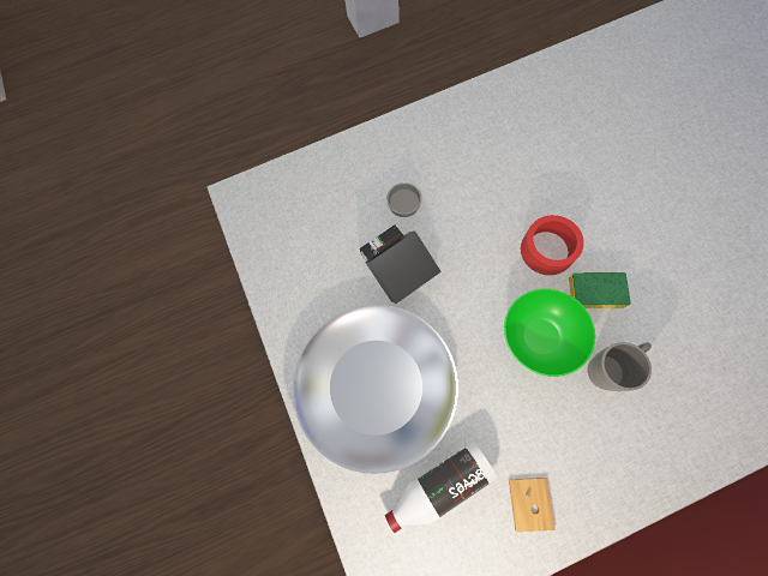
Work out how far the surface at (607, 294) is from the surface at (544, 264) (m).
0.122

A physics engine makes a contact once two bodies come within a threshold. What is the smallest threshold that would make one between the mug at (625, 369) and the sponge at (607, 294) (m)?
0.072

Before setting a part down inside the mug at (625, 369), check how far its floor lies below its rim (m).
0.076

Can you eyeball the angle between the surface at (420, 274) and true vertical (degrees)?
64

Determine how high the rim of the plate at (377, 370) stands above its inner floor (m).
0.032

